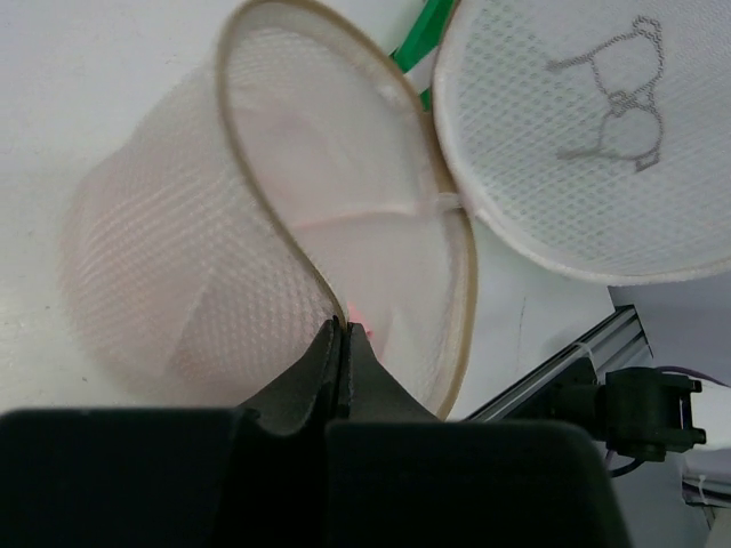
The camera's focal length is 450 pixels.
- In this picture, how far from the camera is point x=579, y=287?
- about 25.3 inches
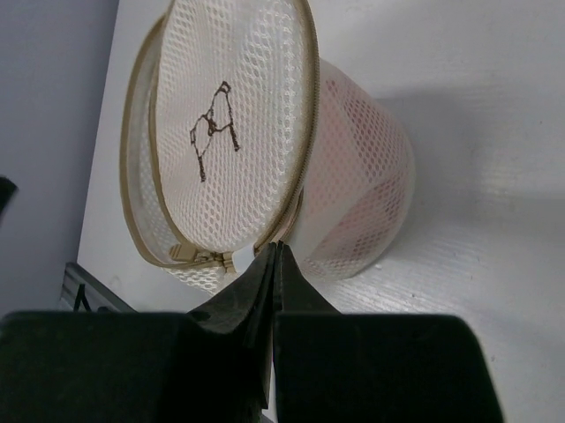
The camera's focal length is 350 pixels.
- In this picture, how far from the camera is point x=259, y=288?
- about 3.7 inches
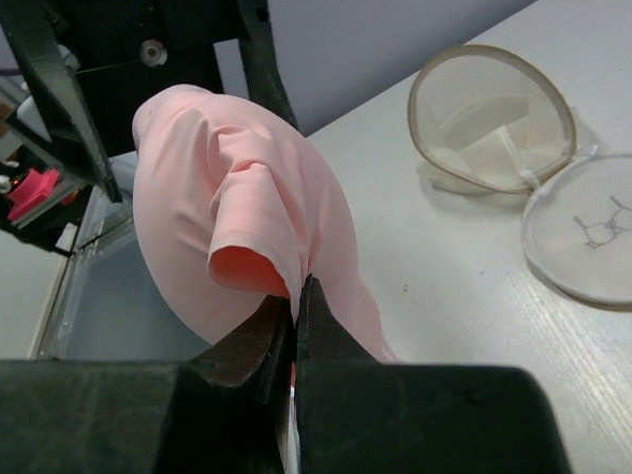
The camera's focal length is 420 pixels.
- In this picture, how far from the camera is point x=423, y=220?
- about 20.5 inches
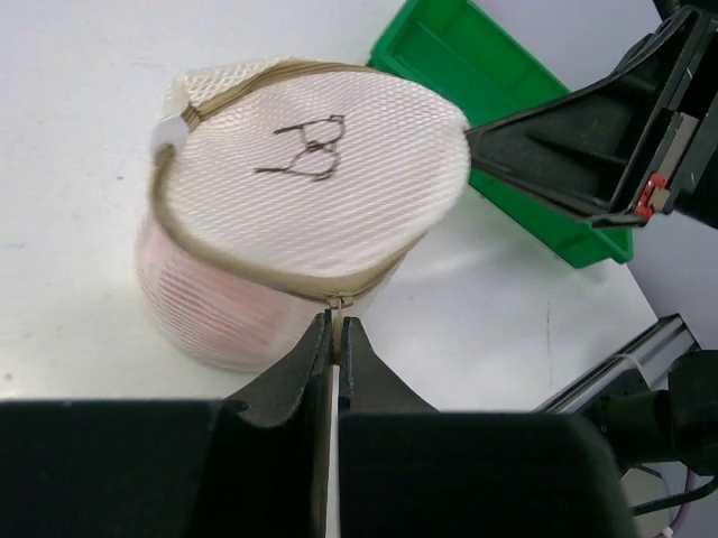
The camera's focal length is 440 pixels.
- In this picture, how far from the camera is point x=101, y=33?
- about 13.5 inches
